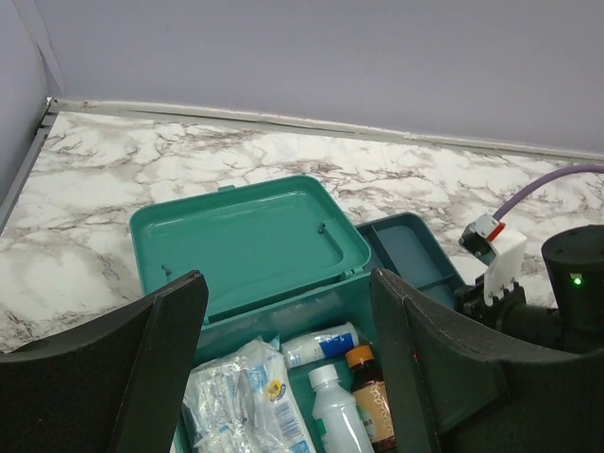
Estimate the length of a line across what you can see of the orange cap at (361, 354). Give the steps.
True size ≈ 2.7 cm
Opposite edges: (346, 360), (371, 351)
Apparent size = √((371 − 346)² + (360 − 351)²) = 27 px
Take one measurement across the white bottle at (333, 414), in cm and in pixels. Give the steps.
True size ≈ 4.0 cm
Opposite edges: (315, 421), (356, 406)
Apparent size = √((356 − 315)² + (421 − 406)²) = 44 px
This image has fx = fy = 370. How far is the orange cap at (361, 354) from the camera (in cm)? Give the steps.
Distance = focal length × true size ÷ apparent size = 370 × 2.7 ÷ 27 = 37.0 cm
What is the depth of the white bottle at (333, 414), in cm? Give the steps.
Distance = focal length × true size ÷ apparent size = 370 × 4.0 ÷ 44 = 33.6 cm
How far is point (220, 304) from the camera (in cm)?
31.9
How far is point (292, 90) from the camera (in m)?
0.60
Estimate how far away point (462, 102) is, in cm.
63.5
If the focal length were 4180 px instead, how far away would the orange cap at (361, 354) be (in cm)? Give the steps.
Distance = focal length × true size ÷ apparent size = 4180 × 2.7 ÷ 27 = 418.0 cm
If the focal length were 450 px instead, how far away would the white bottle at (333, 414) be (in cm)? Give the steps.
Distance = focal length × true size ÷ apparent size = 450 × 4.0 ÷ 44 = 40.9 cm
